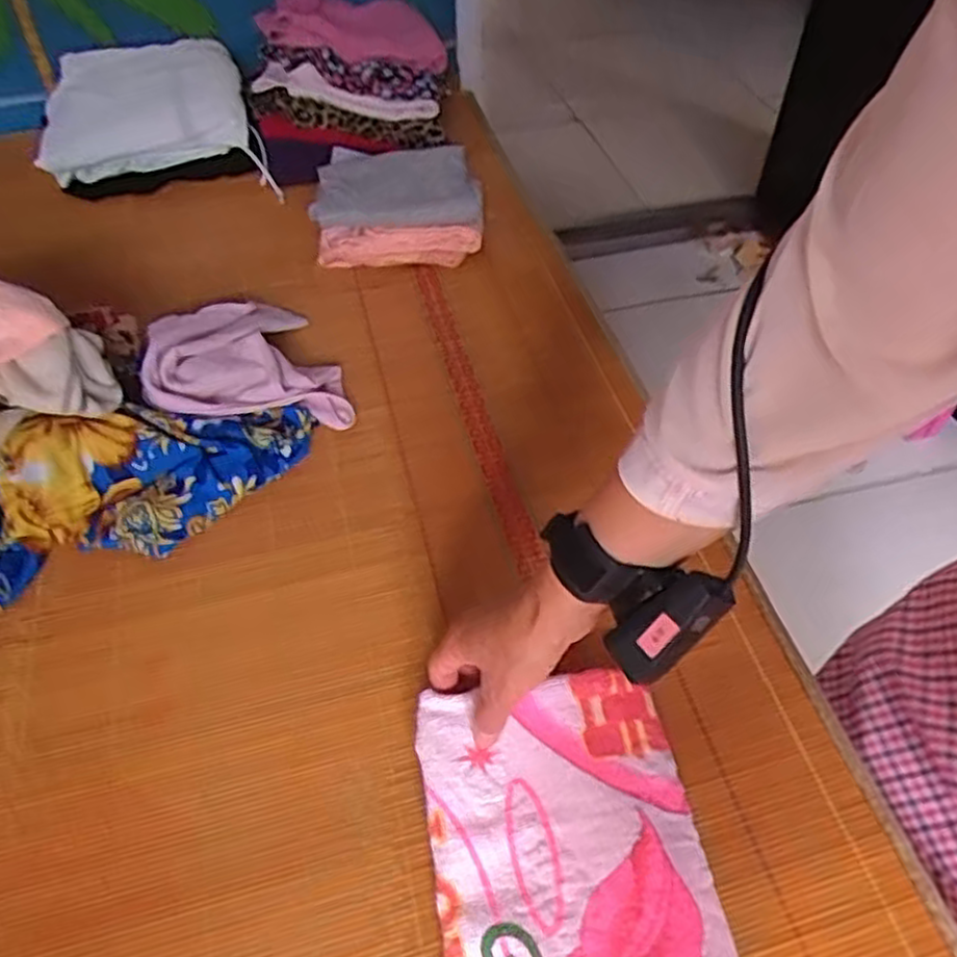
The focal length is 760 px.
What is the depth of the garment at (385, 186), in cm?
89.8
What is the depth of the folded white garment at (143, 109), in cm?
96.9
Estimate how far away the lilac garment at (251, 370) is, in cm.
72.8
